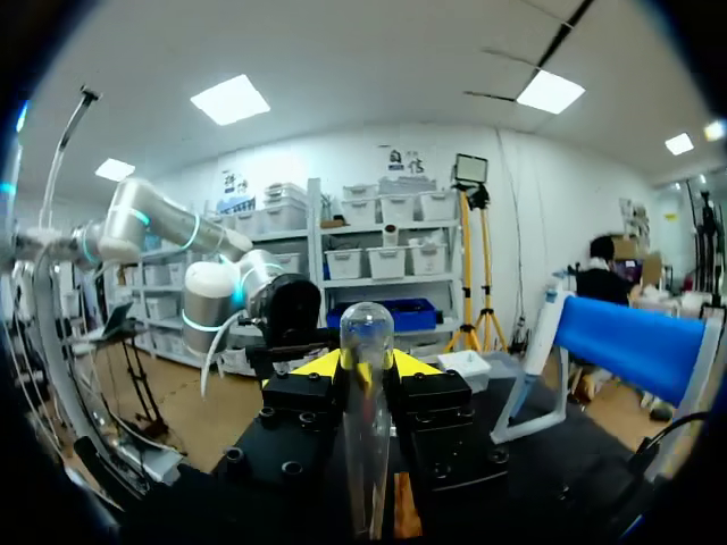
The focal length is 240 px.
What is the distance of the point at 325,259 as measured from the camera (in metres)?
1.947

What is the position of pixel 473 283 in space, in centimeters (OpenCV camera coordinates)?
(104.8, 18.5, 223.5)

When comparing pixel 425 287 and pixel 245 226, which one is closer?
pixel 245 226

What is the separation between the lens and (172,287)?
1.979 meters

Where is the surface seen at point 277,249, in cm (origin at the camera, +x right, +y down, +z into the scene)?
(-93.3, -16.1, 234.9)

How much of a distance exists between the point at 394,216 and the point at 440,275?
0.586 metres

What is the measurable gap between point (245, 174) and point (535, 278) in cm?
360.0

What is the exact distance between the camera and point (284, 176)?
96.21 inches

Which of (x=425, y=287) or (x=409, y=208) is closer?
(x=409, y=208)

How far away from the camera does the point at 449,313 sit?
2.295 meters

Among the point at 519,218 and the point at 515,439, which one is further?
the point at 519,218

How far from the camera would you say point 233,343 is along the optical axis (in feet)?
7.436

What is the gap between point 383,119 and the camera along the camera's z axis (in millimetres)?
2287

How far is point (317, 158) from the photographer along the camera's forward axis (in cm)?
241.4

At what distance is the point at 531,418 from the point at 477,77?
7.631ft

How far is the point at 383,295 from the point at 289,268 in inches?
38.02

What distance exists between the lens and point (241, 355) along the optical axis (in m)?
1.892

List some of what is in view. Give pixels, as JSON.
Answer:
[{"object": "test tube", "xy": [366, 455]}]
